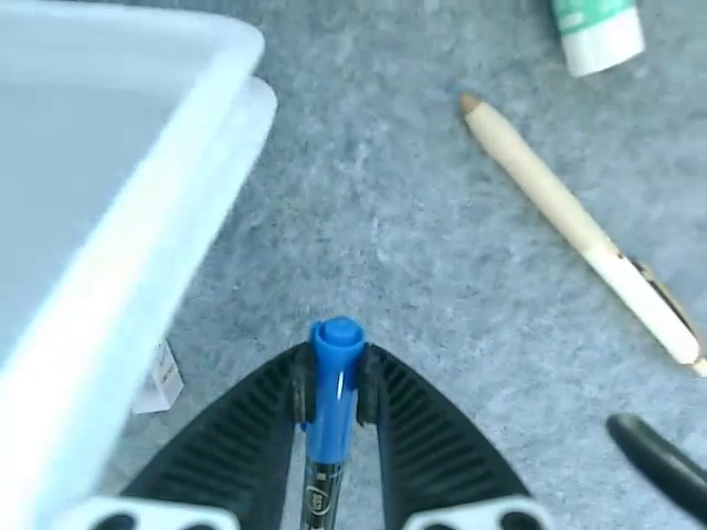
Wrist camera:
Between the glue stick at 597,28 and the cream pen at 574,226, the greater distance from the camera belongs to the cream pen.
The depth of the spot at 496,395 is 8.2 in.
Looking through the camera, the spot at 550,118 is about 6.5 in away.
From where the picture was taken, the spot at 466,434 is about 3.7 in away.
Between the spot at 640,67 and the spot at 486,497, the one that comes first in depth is the spot at 486,497.
